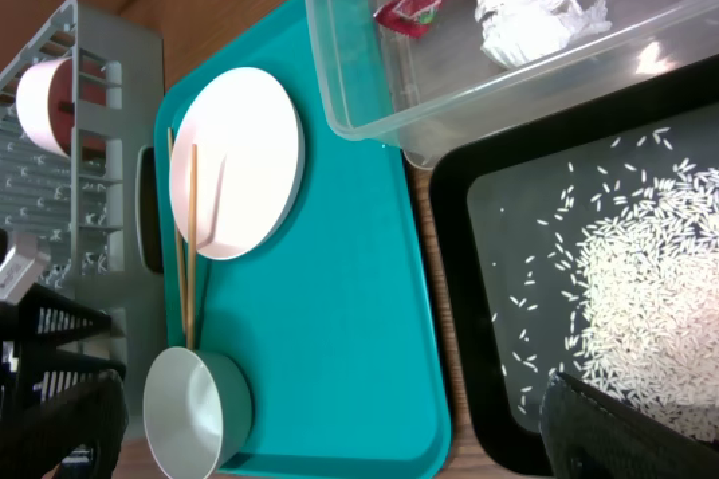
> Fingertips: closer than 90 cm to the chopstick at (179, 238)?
yes
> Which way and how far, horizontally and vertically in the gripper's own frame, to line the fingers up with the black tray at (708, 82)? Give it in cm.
18.0 cm right and 5.2 cm up
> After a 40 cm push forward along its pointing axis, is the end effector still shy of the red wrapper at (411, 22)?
no
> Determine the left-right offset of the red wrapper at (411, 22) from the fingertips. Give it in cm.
5.4 cm right
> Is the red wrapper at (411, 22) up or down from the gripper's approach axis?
up
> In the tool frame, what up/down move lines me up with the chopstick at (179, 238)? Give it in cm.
12.9 cm down
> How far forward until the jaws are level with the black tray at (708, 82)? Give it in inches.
approximately 5.8 in
